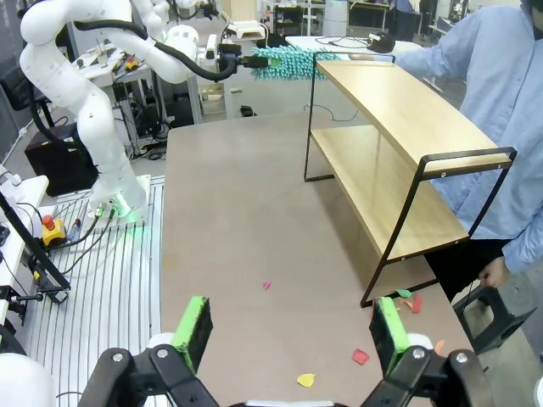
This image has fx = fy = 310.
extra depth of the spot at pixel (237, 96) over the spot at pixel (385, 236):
90.8 in.
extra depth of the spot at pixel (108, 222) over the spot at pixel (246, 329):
13.7 in.
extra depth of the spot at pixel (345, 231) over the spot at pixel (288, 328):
6.5 in.
